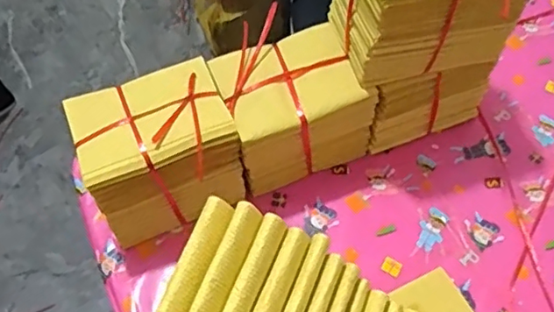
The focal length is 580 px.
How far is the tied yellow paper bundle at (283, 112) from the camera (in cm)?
71.3
